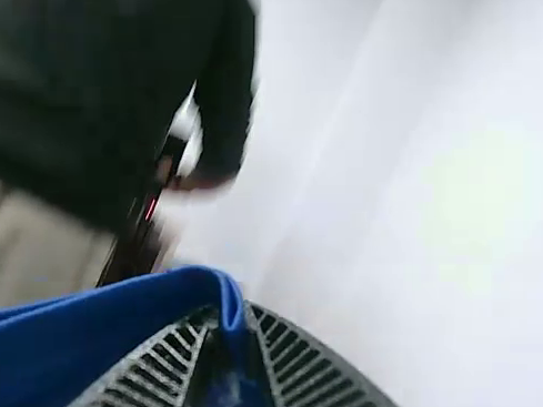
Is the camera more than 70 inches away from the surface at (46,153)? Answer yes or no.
no
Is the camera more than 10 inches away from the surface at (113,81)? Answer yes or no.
yes
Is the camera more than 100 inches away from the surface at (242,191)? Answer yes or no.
no
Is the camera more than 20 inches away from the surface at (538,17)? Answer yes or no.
yes
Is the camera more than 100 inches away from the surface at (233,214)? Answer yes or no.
no
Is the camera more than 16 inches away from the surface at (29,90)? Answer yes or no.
yes
